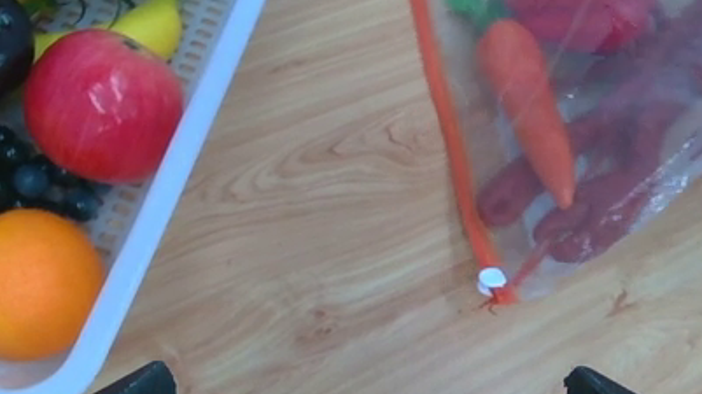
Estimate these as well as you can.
Where would you grab the orange zip strip, its right or left side, to pull it out toward the nearest side edge of the image?
Right
If you had to nudge the orange zip strip out of the gripper's reach, which direction, left or right, in the camera frame would you nudge it?
Right
Is a rightward sweep from the image centre the one that risks meeting the orange carrot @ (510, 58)?
Yes
Once the photo is flipped top to bottom, which side of the frame holds the orange carrot, left or right?
Right
If a horizontal line swept down the image from its top edge, which would it touch first, the orange carrot or the orange zip strip?
The orange carrot
